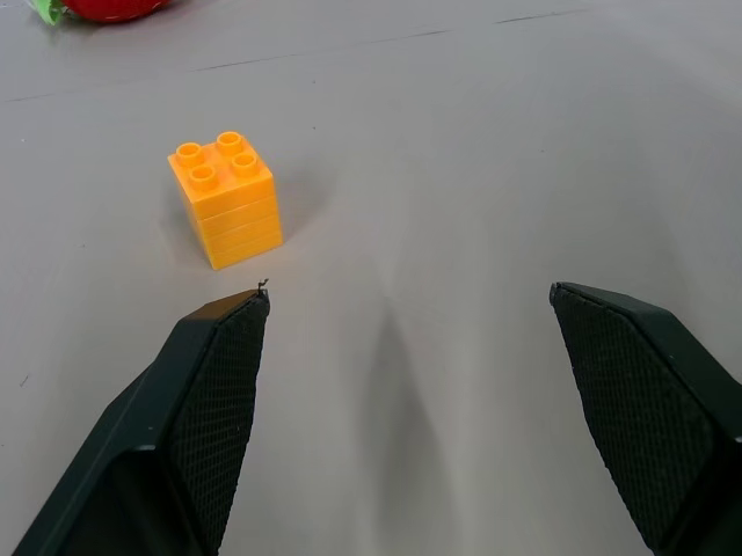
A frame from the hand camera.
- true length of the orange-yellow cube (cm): 4.8
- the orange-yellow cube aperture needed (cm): 3.3
